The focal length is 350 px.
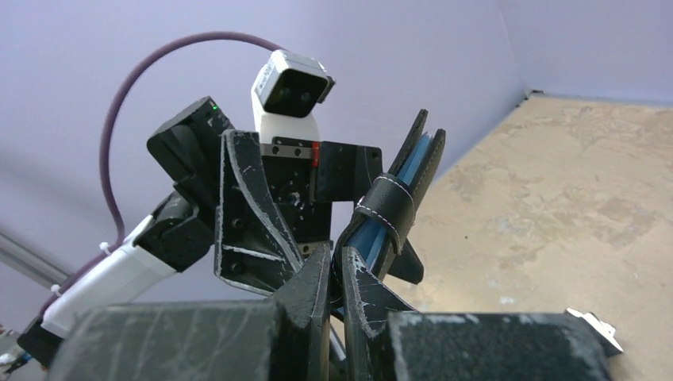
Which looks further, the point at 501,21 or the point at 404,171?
the point at 501,21

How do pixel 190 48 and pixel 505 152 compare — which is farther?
pixel 505 152

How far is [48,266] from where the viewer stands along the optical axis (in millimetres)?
597

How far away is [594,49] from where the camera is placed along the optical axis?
0.658 m

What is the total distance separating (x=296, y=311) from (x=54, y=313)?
1.450 feet

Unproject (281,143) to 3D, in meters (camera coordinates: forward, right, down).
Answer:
(0.265, -0.047, -0.040)

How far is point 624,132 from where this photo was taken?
60.4 cm

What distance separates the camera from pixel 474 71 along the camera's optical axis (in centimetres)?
81.1

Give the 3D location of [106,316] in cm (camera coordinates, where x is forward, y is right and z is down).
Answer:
(3.3, -2.3, 1.2)

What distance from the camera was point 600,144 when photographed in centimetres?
61.7

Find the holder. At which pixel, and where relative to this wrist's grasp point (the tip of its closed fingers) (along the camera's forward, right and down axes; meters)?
(390, 208), offset (0.001, 0.023, -0.020)

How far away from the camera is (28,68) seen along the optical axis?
0.517 m

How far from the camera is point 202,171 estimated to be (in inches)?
11.84

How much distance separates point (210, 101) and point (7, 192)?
520mm

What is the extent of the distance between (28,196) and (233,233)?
0.573 meters

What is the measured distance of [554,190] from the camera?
1.979 feet

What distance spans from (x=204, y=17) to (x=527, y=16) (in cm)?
65.3

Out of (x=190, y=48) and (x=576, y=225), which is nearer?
(x=576, y=225)
